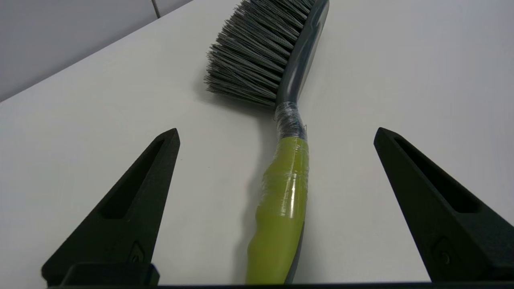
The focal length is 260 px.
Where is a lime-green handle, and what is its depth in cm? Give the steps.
Location: (281, 209)
Edge pixels: (258, 207), (304, 217)
Span in the image = √((304 - 258)² + (217 - 207)²) = 47 px
True span ≈ 2.7 cm
Depth = focal length × true span / span in the image = 260 × 2.7 / 47 = 14.9 cm
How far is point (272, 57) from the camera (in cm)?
20.8
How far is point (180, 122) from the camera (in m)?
0.22
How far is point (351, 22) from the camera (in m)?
0.29
